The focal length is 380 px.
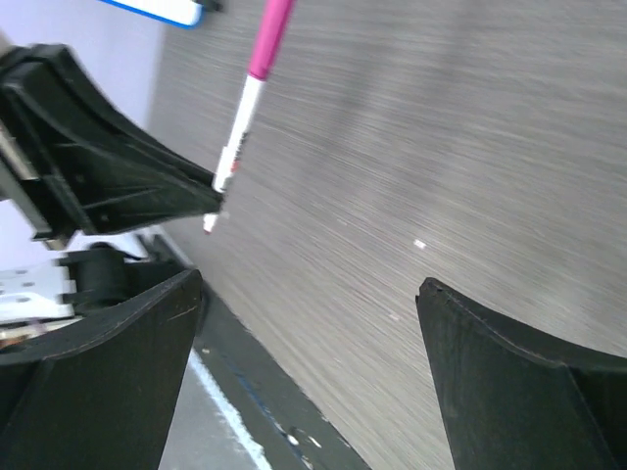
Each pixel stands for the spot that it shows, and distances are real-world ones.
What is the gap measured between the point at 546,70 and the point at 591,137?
0.164 feet

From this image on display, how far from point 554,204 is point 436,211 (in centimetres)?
7.6

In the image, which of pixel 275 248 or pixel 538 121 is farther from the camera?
pixel 275 248

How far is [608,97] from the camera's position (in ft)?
0.68

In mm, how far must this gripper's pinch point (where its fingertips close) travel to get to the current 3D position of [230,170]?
110

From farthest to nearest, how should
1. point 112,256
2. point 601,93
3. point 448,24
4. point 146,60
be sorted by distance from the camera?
point 146,60 > point 112,256 > point 448,24 > point 601,93

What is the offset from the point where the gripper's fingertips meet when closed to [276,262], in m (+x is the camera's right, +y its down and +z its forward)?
(-0.038, 0.012, 0.262)

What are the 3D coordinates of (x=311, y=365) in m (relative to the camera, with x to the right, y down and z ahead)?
(-0.004, 0.128, 0.372)

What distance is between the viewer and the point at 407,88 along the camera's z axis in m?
0.30

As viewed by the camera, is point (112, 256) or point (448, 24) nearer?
point (448, 24)

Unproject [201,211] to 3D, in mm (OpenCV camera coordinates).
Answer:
(-73, -15, 247)

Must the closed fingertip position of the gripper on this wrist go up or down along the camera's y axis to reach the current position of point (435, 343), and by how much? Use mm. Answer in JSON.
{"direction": "down", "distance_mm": 18}

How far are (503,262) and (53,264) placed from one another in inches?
19.14

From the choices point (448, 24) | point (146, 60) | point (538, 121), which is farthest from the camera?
point (146, 60)

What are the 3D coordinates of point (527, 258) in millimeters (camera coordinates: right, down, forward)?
(132, 14, 235)

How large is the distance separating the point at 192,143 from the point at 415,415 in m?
0.45

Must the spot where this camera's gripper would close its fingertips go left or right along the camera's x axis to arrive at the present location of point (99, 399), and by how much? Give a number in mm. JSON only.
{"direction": "left", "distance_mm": 42}

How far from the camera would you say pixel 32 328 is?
0.43m

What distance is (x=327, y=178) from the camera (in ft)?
1.17

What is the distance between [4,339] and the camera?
0.42m

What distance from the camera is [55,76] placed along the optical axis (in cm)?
19.6

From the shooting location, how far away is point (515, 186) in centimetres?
24.0

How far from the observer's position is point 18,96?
177 millimetres

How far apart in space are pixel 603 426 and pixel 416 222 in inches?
9.42

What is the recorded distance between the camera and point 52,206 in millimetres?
218

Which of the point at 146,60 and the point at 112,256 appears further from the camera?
the point at 146,60

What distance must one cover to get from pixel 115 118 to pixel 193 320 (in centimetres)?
14.7
